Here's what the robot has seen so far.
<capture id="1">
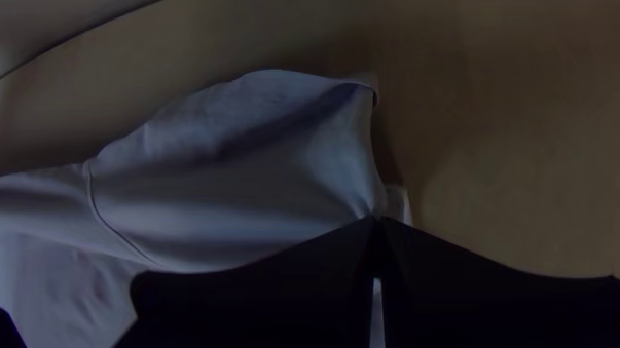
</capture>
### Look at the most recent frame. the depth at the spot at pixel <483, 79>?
About 178 mm

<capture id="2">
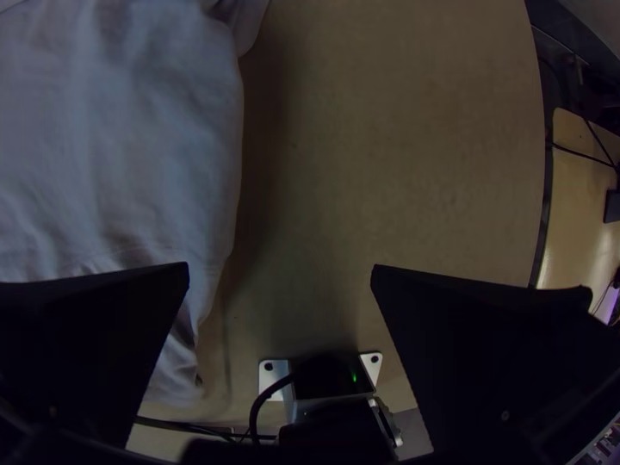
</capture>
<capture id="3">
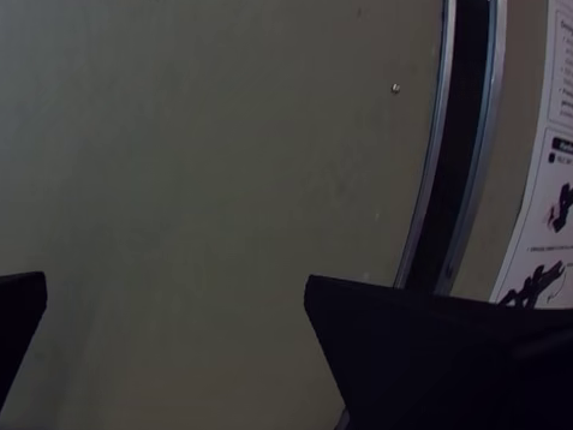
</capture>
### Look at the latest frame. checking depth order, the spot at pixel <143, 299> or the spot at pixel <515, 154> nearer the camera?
The spot at pixel <143, 299>

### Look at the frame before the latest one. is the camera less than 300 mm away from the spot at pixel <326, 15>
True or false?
True

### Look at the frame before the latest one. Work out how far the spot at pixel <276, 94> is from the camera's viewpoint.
About 196 mm

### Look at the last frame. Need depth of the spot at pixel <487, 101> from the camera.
About 519 mm

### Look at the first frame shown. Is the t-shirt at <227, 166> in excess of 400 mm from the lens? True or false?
False

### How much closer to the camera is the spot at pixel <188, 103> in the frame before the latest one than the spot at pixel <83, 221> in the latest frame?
266 mm

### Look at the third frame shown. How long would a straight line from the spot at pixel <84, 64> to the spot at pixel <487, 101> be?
About 519 mm

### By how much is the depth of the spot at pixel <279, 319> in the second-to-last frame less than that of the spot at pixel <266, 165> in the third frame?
231 mm

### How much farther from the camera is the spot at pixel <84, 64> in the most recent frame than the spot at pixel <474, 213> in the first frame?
201 mm

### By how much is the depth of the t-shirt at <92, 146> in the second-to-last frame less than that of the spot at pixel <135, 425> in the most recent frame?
385 mm

